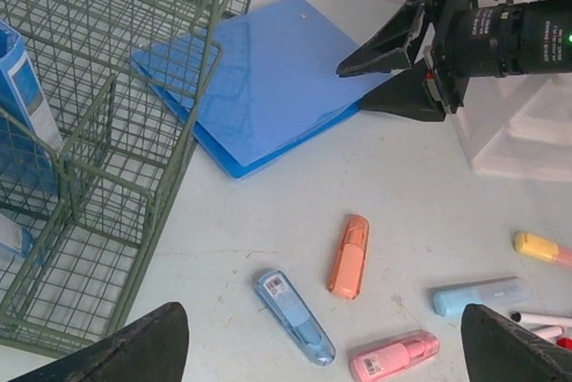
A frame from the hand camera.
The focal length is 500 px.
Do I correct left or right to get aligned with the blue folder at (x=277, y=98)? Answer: That's left.
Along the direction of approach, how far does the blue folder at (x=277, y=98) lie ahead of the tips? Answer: 0.350 metres in the pointing direction.
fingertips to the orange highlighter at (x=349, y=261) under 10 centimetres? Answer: nope
